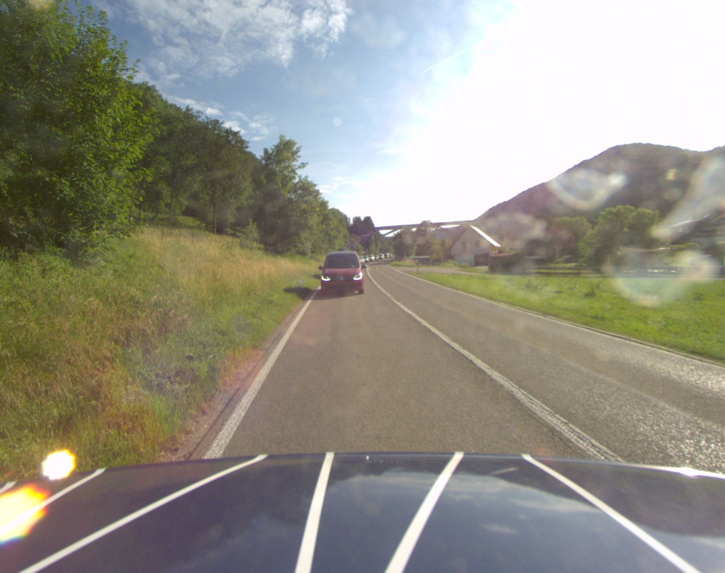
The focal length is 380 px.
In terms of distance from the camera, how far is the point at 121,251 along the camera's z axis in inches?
490

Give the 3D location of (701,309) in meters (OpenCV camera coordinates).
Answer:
(10.48, 0.66, 12.94)

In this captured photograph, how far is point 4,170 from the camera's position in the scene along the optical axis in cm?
728

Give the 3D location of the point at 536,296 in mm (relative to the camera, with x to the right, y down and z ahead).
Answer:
(6782, 363, 15806)

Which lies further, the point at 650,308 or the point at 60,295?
the point at 650,308

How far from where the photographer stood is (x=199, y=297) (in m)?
10.4

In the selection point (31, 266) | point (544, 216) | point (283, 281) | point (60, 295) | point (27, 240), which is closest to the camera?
point (60, 295)

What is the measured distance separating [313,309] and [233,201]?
171 feet

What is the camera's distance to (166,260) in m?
13.0

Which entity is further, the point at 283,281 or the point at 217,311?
the point at 283,281

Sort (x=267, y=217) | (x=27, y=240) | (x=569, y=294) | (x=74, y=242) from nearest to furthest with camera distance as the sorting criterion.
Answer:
(x=27, y=240), (x=74, y=242), (x=569, y=294), (x=267, y=217)

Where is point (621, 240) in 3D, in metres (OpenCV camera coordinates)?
(34.95, -6.46, 54.99)

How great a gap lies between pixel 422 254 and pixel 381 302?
5908cm

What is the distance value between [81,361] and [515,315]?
941 cm

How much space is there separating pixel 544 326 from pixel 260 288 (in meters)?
10.3

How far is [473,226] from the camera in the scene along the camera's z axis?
81050 millimetres

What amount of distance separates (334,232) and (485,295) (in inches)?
2270

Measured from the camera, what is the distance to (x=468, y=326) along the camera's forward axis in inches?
346

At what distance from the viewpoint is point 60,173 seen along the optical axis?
8822 mm

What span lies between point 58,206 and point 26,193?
1.08 meters

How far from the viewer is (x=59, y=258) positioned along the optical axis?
8.89 meters

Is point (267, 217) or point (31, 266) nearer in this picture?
point (31, 266)

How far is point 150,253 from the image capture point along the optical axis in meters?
14.2
